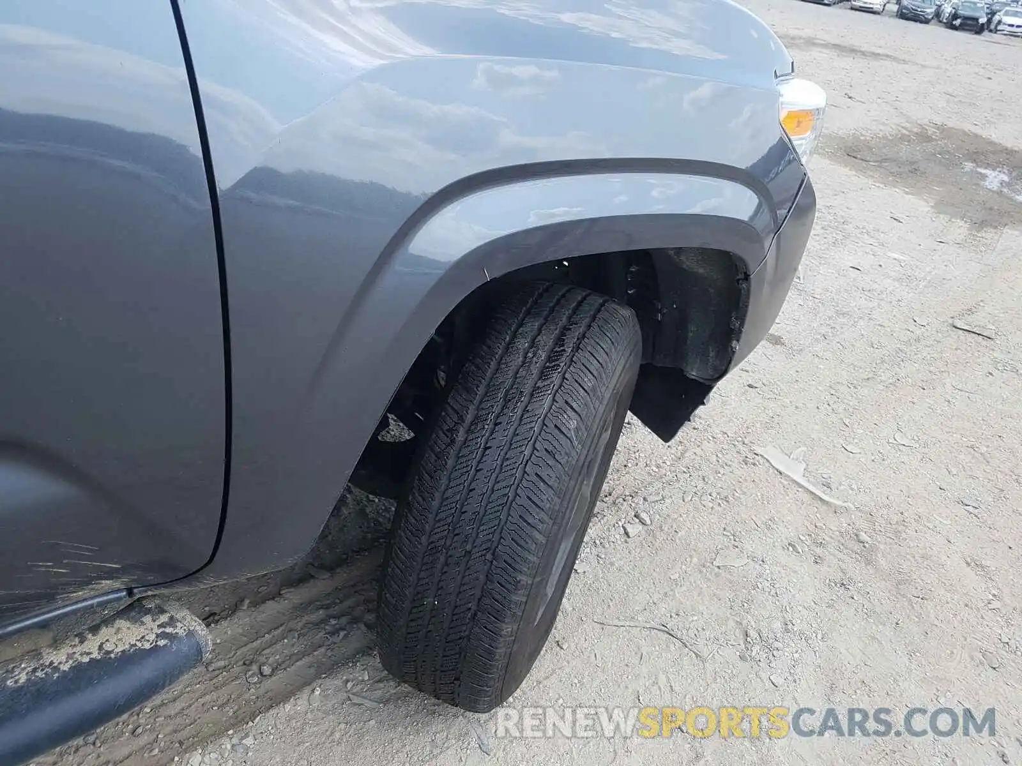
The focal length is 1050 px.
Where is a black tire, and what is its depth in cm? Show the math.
Location: (507, 495)
Endpoints: (434, 694), (584, 290)
Apparent span = √((584 - 434)² + (694 - 290)²) = 431 px
True span ≈ 77.0 cm
Distance = focal length × true span / apparent span = 1050 × 77.0 / 431 = 187.6 cm
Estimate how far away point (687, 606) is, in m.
2.40
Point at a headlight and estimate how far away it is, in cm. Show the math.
Location: (802, 113)
Endpoints: (797, 78), (807, 161)
Apparent span = √((807 - 797)² + (161 - 78)²) = 84 px
True span ≈ 17.0 cm
Distance = focal length × true span / apparent span = 1050 × 17.0 / 84 = 212.5 cm
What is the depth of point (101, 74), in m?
1.33
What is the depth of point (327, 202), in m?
1.45
